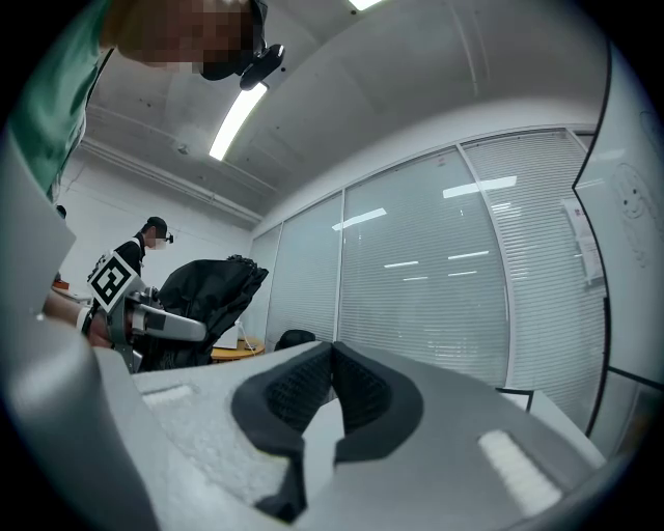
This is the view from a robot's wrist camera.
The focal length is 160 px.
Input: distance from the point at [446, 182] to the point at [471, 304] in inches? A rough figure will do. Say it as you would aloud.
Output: thirty-three inches
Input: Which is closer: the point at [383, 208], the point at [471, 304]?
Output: the point at [471, 304]
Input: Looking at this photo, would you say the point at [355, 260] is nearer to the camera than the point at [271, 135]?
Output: yes
